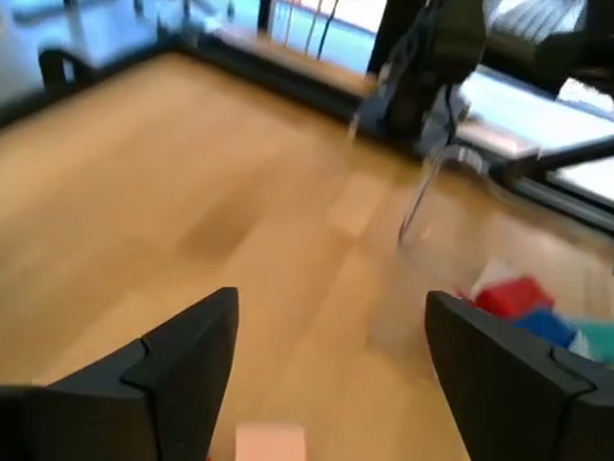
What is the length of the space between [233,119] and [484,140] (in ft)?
1.20

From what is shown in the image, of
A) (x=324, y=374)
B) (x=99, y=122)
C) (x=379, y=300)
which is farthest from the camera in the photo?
(x=99, y=122)

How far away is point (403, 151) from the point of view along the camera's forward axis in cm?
55.9

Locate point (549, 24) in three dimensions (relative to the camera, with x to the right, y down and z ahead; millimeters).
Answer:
(468, -397, 814)

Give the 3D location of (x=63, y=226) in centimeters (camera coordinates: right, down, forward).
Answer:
(-21.9, -0.4, 36.2)

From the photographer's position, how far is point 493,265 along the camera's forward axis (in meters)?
0.44

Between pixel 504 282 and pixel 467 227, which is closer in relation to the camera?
pixel 504 282

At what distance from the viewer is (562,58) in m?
0.27

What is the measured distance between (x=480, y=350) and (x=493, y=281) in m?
0.35

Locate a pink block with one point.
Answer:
(269, 443)

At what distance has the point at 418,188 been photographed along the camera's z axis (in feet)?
1.69

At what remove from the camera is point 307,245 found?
410 mm

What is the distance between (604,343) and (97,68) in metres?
0.63

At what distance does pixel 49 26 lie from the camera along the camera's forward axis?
7.711 feet

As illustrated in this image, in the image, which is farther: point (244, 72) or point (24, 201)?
point (244, 72)

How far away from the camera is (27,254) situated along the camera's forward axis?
334mm

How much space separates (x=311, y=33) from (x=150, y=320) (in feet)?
9.06

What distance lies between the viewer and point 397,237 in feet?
1.47
